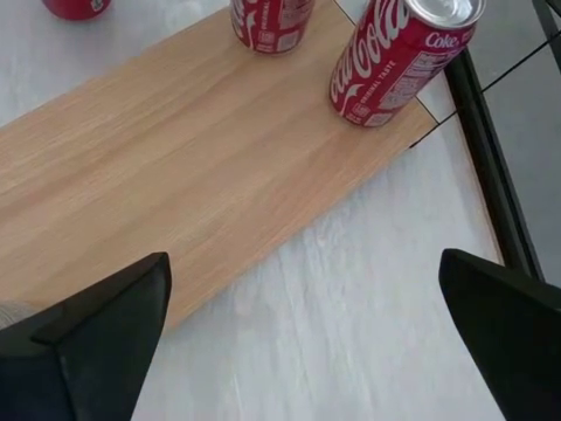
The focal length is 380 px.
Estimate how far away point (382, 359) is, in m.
0.329
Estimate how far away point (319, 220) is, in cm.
35.0
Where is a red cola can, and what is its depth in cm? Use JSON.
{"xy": [413, 33], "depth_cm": 22.1}
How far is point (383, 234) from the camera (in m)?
0.356
